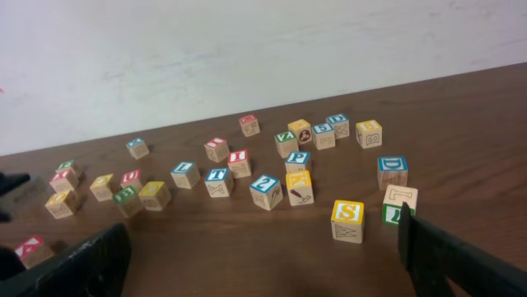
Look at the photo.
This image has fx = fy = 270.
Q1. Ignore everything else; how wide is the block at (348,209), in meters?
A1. 0.031 meters

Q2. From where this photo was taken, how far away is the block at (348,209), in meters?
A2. 0.274 meters

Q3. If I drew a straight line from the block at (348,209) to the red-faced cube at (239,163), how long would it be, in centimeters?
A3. 18.1 centimeters

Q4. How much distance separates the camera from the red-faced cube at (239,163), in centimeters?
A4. 40.1 centimeters

